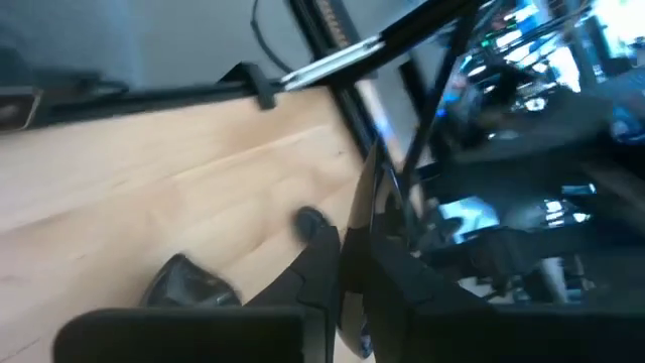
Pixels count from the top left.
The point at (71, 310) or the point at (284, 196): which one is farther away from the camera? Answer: The point at (284, 196).
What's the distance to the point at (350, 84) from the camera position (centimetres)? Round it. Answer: ~51 centimeters.
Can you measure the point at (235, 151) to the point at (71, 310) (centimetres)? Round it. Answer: ~19 centimeters.
